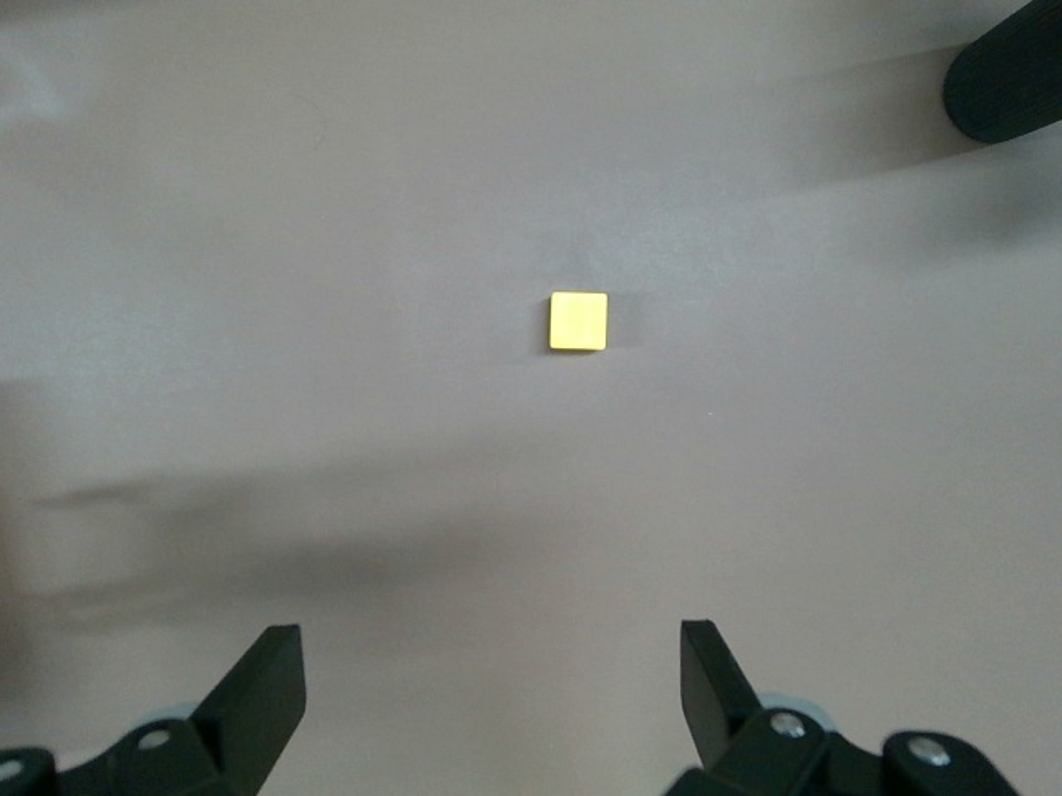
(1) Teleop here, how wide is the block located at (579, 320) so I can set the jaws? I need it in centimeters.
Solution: 5.4 cm
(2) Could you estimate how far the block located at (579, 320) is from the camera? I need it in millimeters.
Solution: 581 mm
